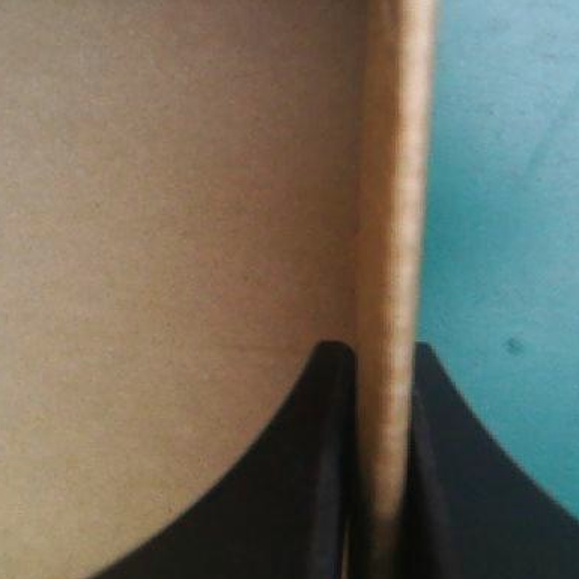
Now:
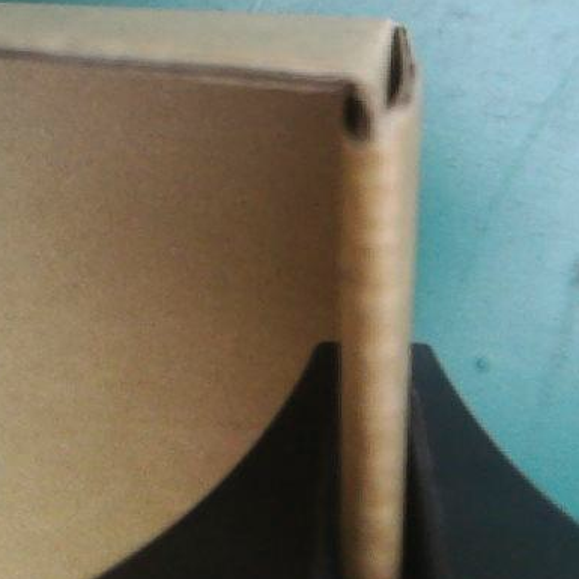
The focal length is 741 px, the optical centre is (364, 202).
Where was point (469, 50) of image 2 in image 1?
out of view
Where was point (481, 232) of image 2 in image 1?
[521, 191]
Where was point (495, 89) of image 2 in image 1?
[545, 23]
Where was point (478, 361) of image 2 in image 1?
[511, 341]
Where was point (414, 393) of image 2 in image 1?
on the gripper
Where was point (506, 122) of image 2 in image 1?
[556, 63]
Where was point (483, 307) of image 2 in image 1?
[519, 279]
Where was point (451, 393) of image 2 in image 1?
on the gripper
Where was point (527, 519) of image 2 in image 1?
on the gripper
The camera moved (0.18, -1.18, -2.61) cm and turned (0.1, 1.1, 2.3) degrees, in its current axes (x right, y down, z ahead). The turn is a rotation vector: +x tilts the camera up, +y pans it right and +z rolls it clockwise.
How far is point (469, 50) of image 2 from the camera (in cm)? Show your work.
Same point in image 1: out of view, so can't triangulate
Depth by eye: about 19.1 cm
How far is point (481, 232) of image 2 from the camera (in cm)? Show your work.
Same point in image 1: (521, 191)
Lens distortion: small
With the camera's turn undone = (521, 191) rotated by (-0.1, -1.1, -2.3) degrees = (506, 186)
Disparity in y = 186 - 232 = -46 px
Pixels from centre = 186 - 202 = -16 px
Depth = (focal length * move down - pixels from centre * move ahead) / disparity = (741 * (-1.18) - (-16) * (-2.61)) / (-46) = (-874.38 - 41.76) / (-46) = -916.14 / (-46) = 19.9 cm
